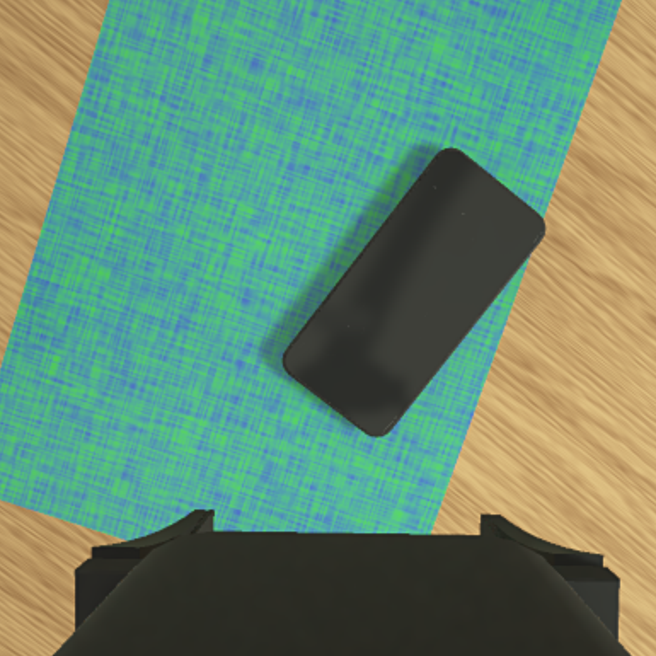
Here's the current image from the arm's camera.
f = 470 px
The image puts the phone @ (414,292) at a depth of 25cm.
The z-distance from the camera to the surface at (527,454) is 26cm.
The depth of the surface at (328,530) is 26cm.
